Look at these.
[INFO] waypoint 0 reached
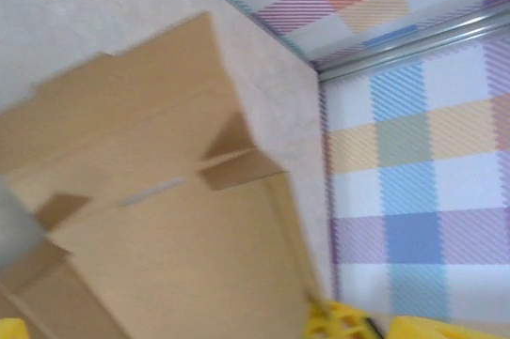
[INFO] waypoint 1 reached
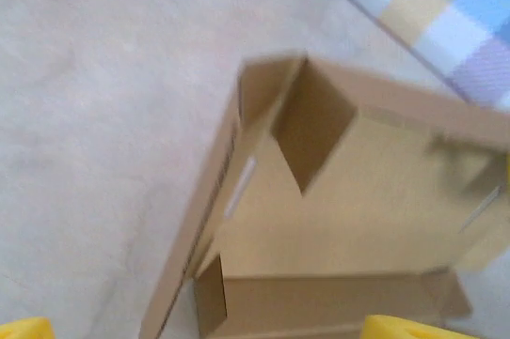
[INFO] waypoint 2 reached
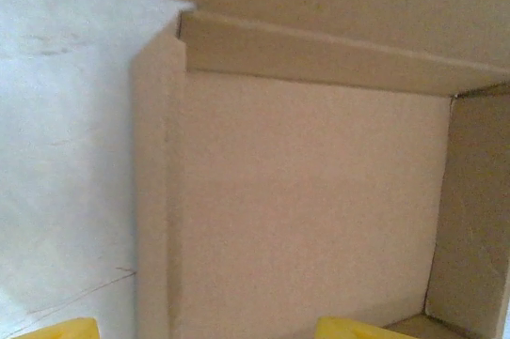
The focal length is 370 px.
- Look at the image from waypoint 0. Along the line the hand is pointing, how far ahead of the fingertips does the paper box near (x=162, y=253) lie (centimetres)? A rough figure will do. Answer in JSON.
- {"estimate_cm": 13}
